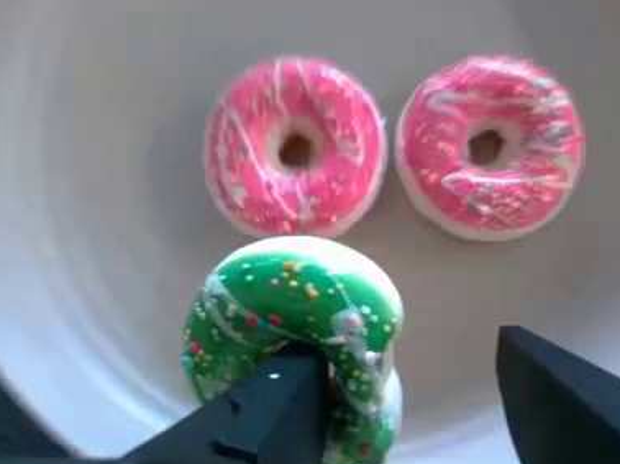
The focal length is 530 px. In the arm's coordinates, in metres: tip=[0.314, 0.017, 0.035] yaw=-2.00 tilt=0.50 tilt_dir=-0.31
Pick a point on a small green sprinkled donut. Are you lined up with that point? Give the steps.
Small green sprinkled donut: pixel (294, 289)
Spot straight below the gripper: (418, 340)
Gap right in the picture: about -0.022 m
Gap up in the picture: about 0.010 m
Picture right, in the arm's axes = (cos(yaw), sin(yaw)) = (cos(-2.00), sin(-2.00)) = (-0.416, -0.909)
Picture up, in the arm's axes = (-sin(yaw), cos(yaw)) = (0.909, -0.416)
Move = gap right * picture right + gap up * picture up = -0.022 * (-0.416, -0.909) + 0.010 * (0.909, -0.416) = (0.018, 0.016) m
New position = tip + move = (0.314, 0.017) + (0.018, 0.016) = (0.332, 0.033) m
Length of the move = sqrt(0.018^2 + 0.016^2) = 0.024 m
Lined up (within 0.02 m)? 0.024 >= 0.02, so no
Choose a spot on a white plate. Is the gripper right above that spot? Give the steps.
White plate: pixel (91, 48)
Spot straight below the gripper: (418, 340)
Gap right in the picture: about -0.094 m
Gap up in the picture: about 0.082 m
Picture right, in the arm's axes = (cos(yaw), sin(yaw)) = (cos(-2.00), sin(-2.00)) = (-0.416, -0.909)
Picture up, in the arm's axes = (-sin(yaw), cos(yaw)) = (0.909, -0.416)
Move = gap right * picture right + gap up * picture up = -0.094 * (-0.416, -0.909) + 0.082 * (0.909, -0.416) = (0.114, 0.051) m
New position = tip + move = (0.314, 0.017) + (0.114, 0.051) = (0.428, 0.068) m
Length of the move = sqrt(0.114^2 + 0.051^2) = 0.125 m
Lined up (within 0.02 m)? 0.125 >= 0.02, so no
